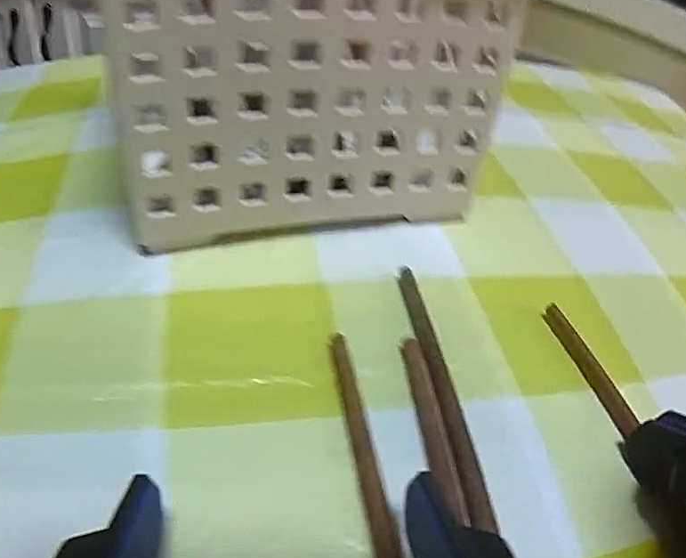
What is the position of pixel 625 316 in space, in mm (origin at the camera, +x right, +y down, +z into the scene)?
(120, 12, 210)

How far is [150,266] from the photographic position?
19.9 centimetres

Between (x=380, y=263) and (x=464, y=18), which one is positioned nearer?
(x=464, y=18)

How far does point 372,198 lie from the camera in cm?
21.7

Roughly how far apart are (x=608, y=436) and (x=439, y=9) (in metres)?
0.151

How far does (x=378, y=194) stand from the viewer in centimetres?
21.6

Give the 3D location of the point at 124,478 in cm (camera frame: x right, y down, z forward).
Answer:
(-5.9, 5.4, 13.4)

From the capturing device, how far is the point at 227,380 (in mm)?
164

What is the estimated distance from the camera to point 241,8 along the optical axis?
0.150 meters

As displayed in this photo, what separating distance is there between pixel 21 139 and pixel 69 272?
0.454ft

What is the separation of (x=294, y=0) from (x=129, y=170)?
7.9 centimetres

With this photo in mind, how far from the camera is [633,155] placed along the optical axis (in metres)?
0.339

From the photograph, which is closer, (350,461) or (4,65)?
(350,461)

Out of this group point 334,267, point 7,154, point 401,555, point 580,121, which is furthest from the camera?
point 580,121

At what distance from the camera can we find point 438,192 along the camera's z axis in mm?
225

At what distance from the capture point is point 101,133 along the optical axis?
27.9 centimetres

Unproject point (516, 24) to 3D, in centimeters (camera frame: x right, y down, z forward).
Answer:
(6.4, -9.3, 17.8)

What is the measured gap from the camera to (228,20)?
0.151 m

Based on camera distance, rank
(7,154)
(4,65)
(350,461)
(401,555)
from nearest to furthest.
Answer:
(401,555)
(350,461)
(7,154)
(4,65)

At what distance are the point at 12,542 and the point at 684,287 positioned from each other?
11.42 inches

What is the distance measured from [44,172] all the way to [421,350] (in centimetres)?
20.3

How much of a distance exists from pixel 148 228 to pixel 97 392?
6.7 centimetres

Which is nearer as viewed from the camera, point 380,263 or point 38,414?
point 38,414
